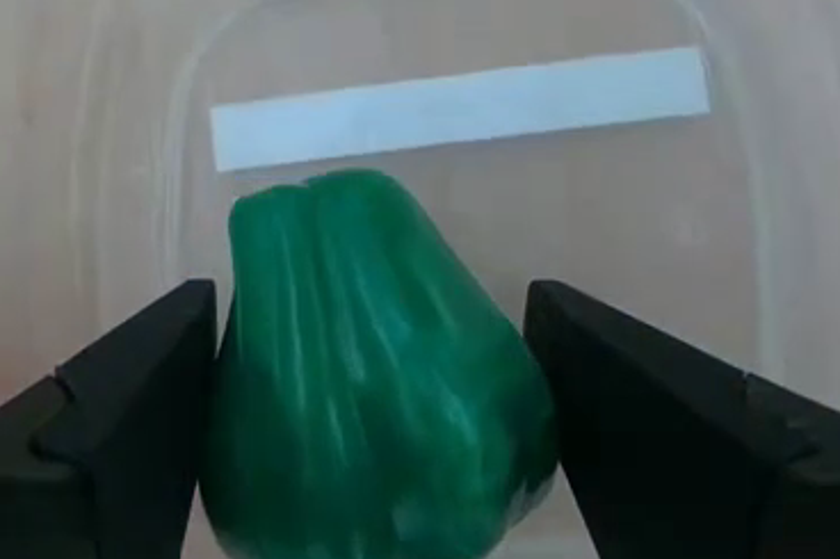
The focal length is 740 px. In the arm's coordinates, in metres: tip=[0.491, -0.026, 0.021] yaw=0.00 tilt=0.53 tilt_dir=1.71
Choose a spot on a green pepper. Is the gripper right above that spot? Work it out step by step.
Green pepper: pixel (382, 439)
Going straight down, the gripper lands at: (382, 321)
Gap right in the image ≈ 0.000 m
Gap up in the image ≈ -0.013 m
Image right, in the arm's axes = (cos(yaw), sin(yaw)) = (cos(0.00), sin(0.00)) = (1.000, 0.000)
Image up, in the arm's axes = (-sin(yaw), cos(yaw)) = (0.000, 1.000)
Move = gap right × image right + gap up × image up = 0.000 × (1.000, 0.000) + (-0.013) × (0.000, 1.000) = (0.000, -0.013) m
Goal = tip + move = (0.491, -0.026) + (0.000, -0.013) = (0.491, -0.039) m
Distance to move = √(0.000² + (-0.013)²) = 0.013 m
Lined up (within 0.02 m)? 0.013 < 0.02, so yes
